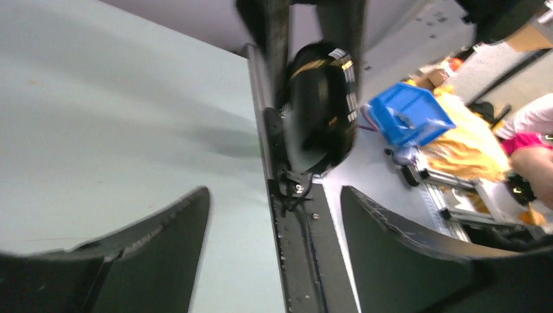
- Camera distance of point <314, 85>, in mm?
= 90
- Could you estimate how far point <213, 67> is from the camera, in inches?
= 22.3
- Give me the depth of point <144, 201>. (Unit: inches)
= 13.5
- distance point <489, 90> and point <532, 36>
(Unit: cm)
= 307.4
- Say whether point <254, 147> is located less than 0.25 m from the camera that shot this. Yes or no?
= no
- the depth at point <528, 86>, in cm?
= 309.2
